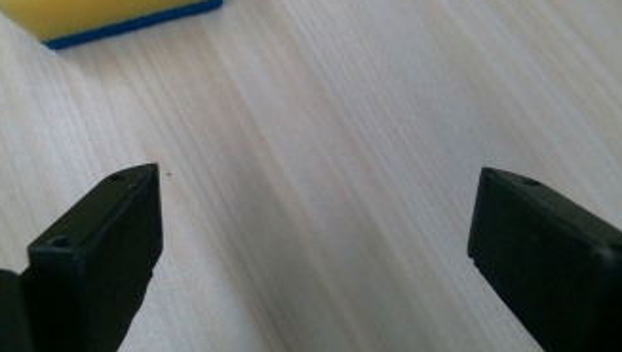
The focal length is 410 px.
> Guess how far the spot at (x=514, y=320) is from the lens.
14.4 cm
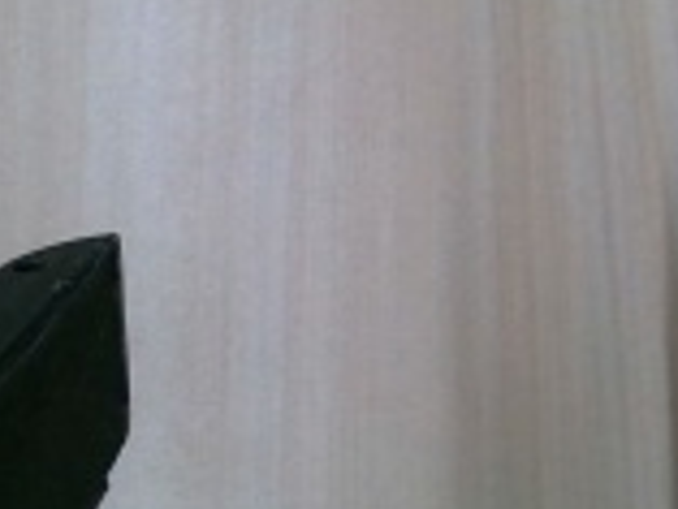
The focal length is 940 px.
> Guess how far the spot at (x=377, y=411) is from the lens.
17.8 cm
